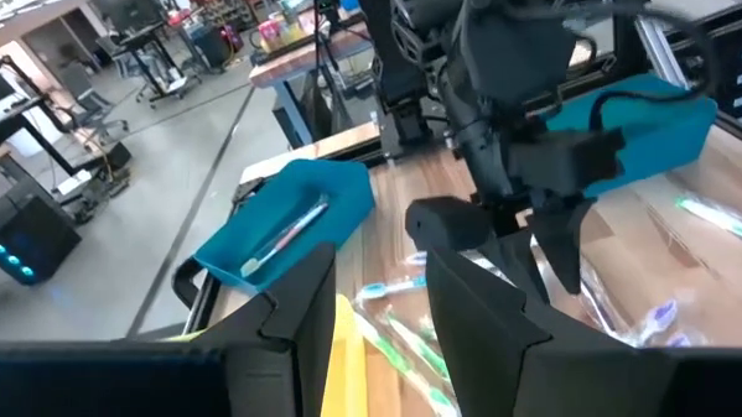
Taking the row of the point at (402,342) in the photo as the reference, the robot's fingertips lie above it.
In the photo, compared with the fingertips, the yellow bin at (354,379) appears lower.
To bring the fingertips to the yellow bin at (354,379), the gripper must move 0.01 m left, 0.25 m down and 0.22 m forward.
